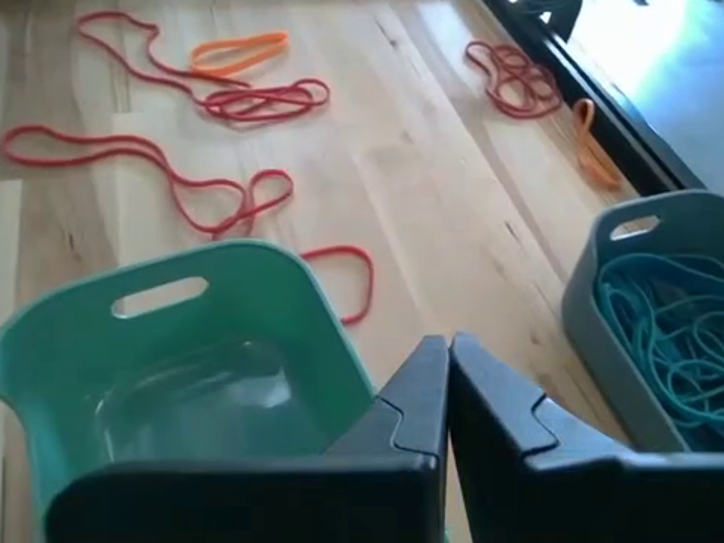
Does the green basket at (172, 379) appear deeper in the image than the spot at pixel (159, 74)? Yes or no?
no
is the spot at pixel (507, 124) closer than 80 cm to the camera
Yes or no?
yes
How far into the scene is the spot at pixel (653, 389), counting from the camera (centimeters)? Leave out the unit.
19.8
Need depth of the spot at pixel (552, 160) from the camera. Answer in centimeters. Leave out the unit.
32.7
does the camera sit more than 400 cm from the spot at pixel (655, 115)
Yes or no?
no
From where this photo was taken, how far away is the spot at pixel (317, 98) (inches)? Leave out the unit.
13.3
